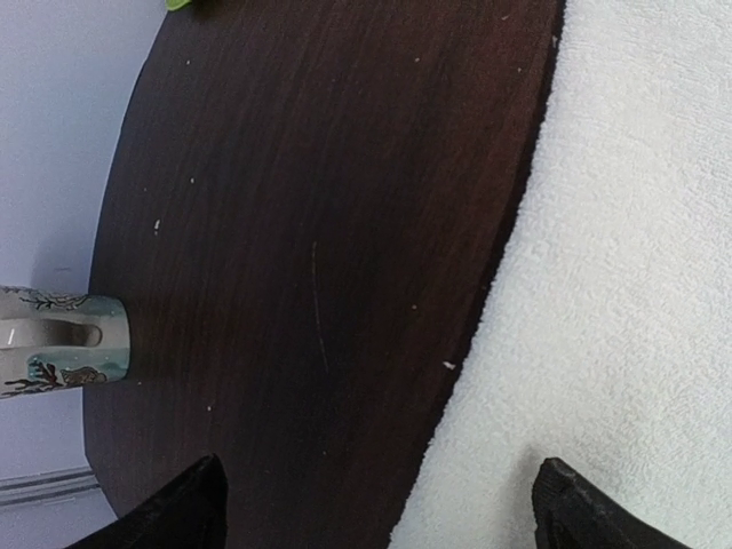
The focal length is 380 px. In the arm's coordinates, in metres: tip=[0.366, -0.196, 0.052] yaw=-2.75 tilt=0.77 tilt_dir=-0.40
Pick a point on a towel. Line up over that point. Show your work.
Towel: at (598, 365)
Going straight down, the gripper lands at: (439, 449)
Offset right in the image ≈ 0.052 m
Offset up in the image ≈ 0.031 m
Image right, in the arm's axes = (cos(yaw), sin(yaw)) = (cos(-2.75), sin(-2.75)) = (-0.924, -0.382)
Image up, in the arm's axes = (-sin(yaw), cos(yaw)) = (0.382, -0.924)
Move = offset right × image right + offset up × image up = 0.052 × (-0.924, -0.382) + 0.031 × (0.382, -0.924) = (-0.036, -0.049) m
Goal = tip + move = (0.366, -0.196) + (-0.036, -0.049) = (0.330, -0.245) m
Distance to move = √((-0.036)² + (-0.049)²) = 0.061 m
Lined up before moving (within 0.02 m)? 0.061 ≥ 0.02, so no
